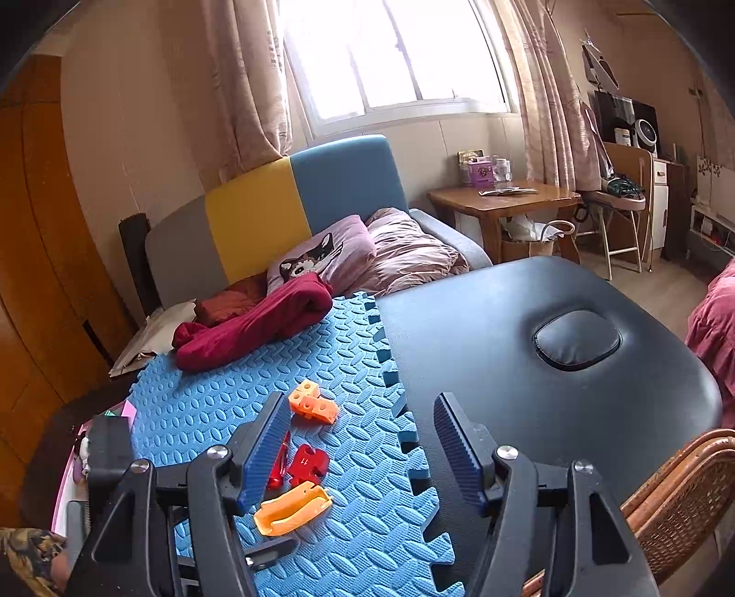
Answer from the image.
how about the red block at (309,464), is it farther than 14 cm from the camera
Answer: Yes
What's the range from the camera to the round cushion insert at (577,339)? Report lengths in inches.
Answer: About 12.9 in.
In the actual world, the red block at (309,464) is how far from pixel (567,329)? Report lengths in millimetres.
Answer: ~403 mm
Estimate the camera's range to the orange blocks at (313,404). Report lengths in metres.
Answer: Estimated at 0.300 m.
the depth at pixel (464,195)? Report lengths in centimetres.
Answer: Roughly 102.4 cm.
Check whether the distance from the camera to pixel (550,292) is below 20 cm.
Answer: No
